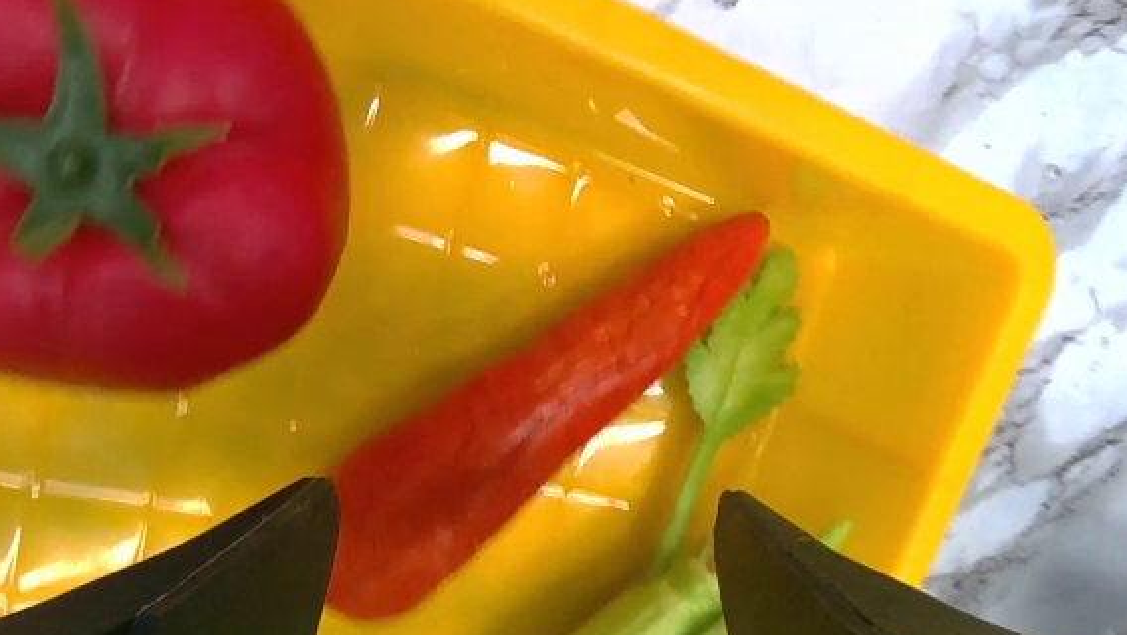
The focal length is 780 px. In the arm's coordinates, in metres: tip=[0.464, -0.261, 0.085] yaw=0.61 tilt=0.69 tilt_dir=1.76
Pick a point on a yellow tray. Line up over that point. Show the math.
Yellow tray: at (544, 133)
Spot straight below the gripper: (482, 462)
Gap right in the image ≈ 0.024 m
Gap up in the image ≈ 0.074 m
Image right, in the arm's axes = (cos(yaw), sin(yaw)) = (cos(0.61), sin(0.61)) = (0.820, 0.573)
Image up, in the arm's axes = (-sin(yaw), cos(yaw)) = (-0.573, 0.820)
Move = gap right · image right + gap up · image up = 0.024 · (0.820, 0.573) + 0.074 · (-0.573, 0.820) = (-0.023, 0.074) m
Target = tip + move = (0.464, -0.261) + (-0.023, 0.074) = (0.441, -0.187) m
Distance to move = √((-0.023)² + 0.074²) = 0.077 m
Lined up before moving (within 0.02 m)? 0.077 ≥ 0.02, so no
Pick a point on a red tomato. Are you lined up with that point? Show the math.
Red tomato: at (139, 235)
Spot straight below the gripper: (482, 462)
Gap right in the image ≈ -0.059 m
Gap up in the image ≈ 0.052 m
Image right, in the arm's axes = (cos(yaw), sin(yaw)) = (cos(0.61), sin(0.61)) = (0.820, 0.573)
Image up, in the arm's axes = (-sin(yaw), cos(yaw)) = (-0.573, 0.820)
Move = gap right · image right + gap up · image up = -0.059 · (0.820, 0.573) + 0.052 · (-0.573, 0.820) = (-0.078, 0.009) m
Target = tip + move = (0.464, -0.261) + (-0.078, 0.009) = (0.386, -0.252) m
Distance to move = √((-0.078)² + 0.009²) = 0.079 m
Lined up (within 0.02 m)? 0.079 ≥ 0.02, so no
